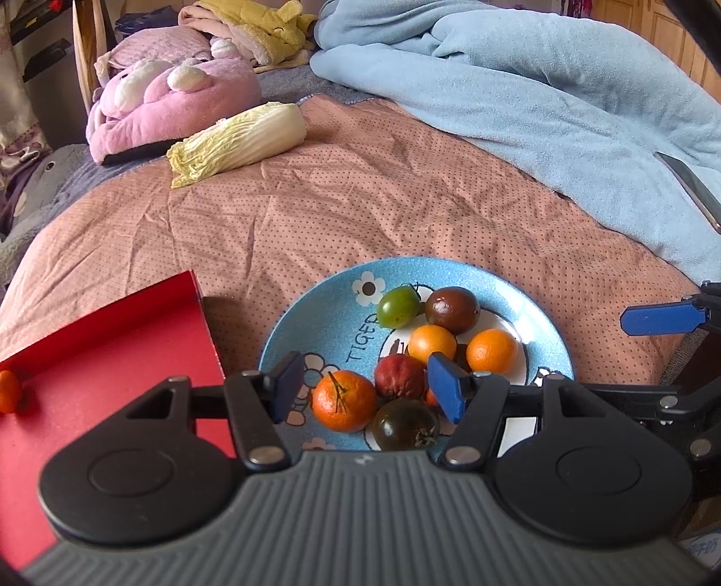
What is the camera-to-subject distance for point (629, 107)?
36.1 centimetres

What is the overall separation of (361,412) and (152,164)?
20.48 inches

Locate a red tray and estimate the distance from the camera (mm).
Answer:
[113, 361], 214 mm

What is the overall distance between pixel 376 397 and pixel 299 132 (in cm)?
38.2

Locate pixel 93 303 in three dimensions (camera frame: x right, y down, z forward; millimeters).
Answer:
(-283, 26, 262)

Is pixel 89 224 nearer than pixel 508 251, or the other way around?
pixel 508 251

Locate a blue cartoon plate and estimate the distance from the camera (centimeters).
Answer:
(316, 307), 24.5 centimeters

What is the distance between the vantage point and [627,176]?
292 mm

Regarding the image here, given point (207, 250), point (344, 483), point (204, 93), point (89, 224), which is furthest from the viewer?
point (204, 93)

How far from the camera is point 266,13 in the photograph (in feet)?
2.75

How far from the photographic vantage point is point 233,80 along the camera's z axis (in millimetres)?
470

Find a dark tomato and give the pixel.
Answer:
[406, 426]

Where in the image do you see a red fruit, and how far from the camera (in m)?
[399, 377], 0.190 m

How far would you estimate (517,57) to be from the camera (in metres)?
0.40

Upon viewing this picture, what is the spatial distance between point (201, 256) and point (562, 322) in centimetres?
33.8

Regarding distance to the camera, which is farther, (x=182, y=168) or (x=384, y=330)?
(x=182, y=168)

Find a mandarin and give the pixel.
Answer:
[345,400]

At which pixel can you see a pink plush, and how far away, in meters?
[171, 104], 0.428 meters

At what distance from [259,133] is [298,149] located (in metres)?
0.06

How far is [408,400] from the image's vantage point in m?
0.18

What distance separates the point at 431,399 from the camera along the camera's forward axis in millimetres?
188

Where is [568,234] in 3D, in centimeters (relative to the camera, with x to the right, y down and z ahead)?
(21.4, -4.6, 30.7)

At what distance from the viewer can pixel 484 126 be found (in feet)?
1.31
